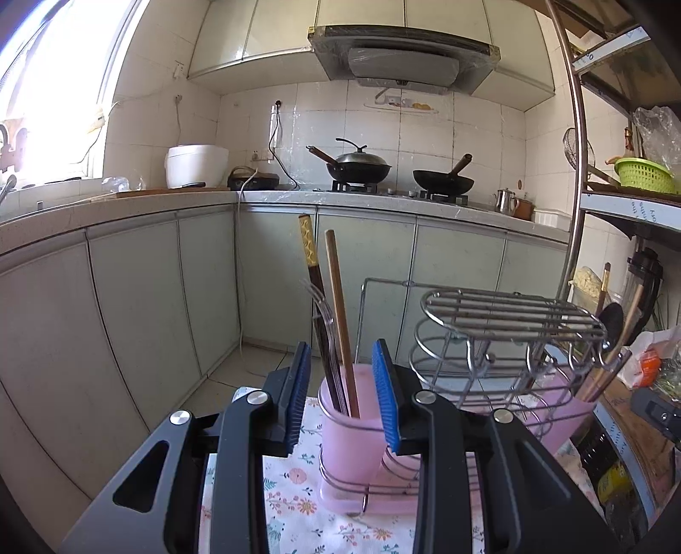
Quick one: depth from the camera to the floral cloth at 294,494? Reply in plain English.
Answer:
As far as I can tell, the floral cloth at 294,494 is 21.0 centimetres from the camera.
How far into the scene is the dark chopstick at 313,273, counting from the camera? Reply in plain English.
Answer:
The range from the camera to the dark chopstick at 313,273 is 17.6 centimetres.
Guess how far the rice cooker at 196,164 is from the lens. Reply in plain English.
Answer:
The rice cooker at 196,164 lies at roughly 96.4 centimetres from the camera.
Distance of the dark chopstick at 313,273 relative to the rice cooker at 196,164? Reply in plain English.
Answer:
Between the rice cooker at 196,164 and the dark chopstick at 313,273, the distance is 113.5 centimetres.
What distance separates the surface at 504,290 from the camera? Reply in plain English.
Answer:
Seen from the camera, the surface at 504,290 lies at a depth of 96.5 centimetres.
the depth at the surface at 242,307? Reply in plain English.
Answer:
Measured from the camera, the surface at 242,307 is 118.9 centimetres away.
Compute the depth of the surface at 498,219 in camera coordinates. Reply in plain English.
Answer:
From where the picture was taken, the surface at 498,219 is about 87.9 centimetres away.
